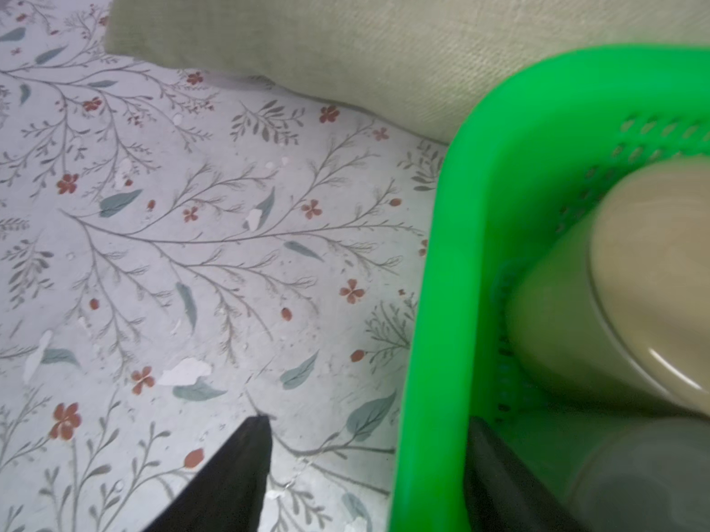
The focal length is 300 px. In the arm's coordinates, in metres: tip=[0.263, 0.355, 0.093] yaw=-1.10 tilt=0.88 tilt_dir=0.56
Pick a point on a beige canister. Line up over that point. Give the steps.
Beige canister: at (685, 316)
Where the gripper would land: (380, 423)
Gap right in the image: about 0.089 m
Gap up in the image: about 0.029 m
Image right, in the arm's axes = (cos(yaw), sin(yaw)) = (cos(-1.10), sin(-1.10)) = (0.454, -0.891)
Image up, in the arm's axes = (-sin(yaw), cos(yaw)) = (0.891, 0.454)
Move = gap right * image right + gap up * image up = 0.089 * (0.454, -0.891) + 0.029 * (0.891, 0.454) = (0.066, -0.066) m
Goal = tip + move = (0.263, 0.355) + (0.066, -0.066) = (0.329, 0.289) m
Distance to move = sqrt(0.066^2 + (-0.066)^2) = 0.093 m
Lined up before moving (within 0.02 m)? 0.093 >= 0.02, so no
